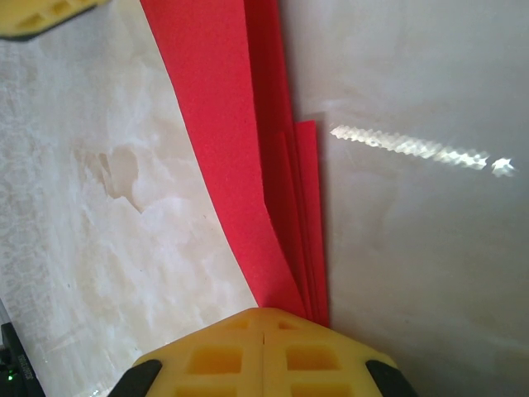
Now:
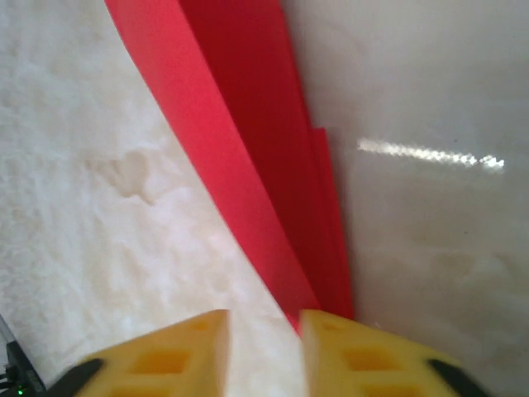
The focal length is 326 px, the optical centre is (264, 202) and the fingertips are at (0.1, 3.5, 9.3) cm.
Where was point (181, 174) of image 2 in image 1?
[172, 181]
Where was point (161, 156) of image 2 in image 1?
[151, 157]
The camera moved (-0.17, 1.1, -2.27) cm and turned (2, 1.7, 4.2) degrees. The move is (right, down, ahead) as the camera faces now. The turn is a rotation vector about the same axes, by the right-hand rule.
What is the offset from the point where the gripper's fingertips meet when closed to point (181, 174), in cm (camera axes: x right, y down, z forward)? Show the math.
In image 1: (172, 181)
Lens distortion: small
Without the rotation = (172, 181) rotated by (-2, -1.7, -4.2) degrees = (161, 199)
Disparity in y = 199 - 174 = 25 px
Pixels from centre = 199 - 202 = -3 px
Depth = (focal length * move down - pixels from centre * move ahead) / disparity = (326 * 1.1 - (-3) * (-2.27)) / 25 = (358.6 - 6.81) / 25 = 351.79 / 25 = 14.1 cm
Right of the camera = (x - centre x) * depth / focal length = (181 - 264) * 14.1 / 326 = -3.6 cm
Down from the camera = (y - centre y) * depth / focal length = (174 - 202) * 14.1 / 326 = -1.2 cm
From the fingertips = (right, down, depth) - fingertips = (-3.6, -1.2, 14.1) - (0.1, 3.5, 9.3) = (-3.7, -4.7, 4.8) cm
If I closed now, would that point be between the fingertips? no
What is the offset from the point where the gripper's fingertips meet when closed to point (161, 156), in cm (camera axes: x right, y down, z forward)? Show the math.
In image 1: (151, 157)
Lens distortion: small
Without the rotation = (151, 157) rotated by (-2, -1.7, -4.2) degrees = (138, 177)
Disparity in x = 138 - 161 = -23 px
Pixels from centre = 138 - 264 = -126 px
Depth = (focal length * move right - pixels from centre * move ahead) / disparity = (326 * (-0.17) - (-126) * (-2.27)) / (-23) = (-55.42 - 286.02) / (-23) = -341.44 / (-23) = 14.8 cm
Right of the camera = (x - centre x) * depth / focal length = (161 - 264) * 14.8 / 326 = -4.7 cm
Down from the camera = (y - centre y) * depth / focal length = (156 - 202) * 14.8 / 326 = -2.1 cm
From the fingertips = (right, down, depth) - fingertips = (-4.7, -2.1, 14.8) - (0.1, 3.5, 9.3) = (-4.8, -5.6, 5.5) cm
If I closed now, would that point be between the fingertips? no
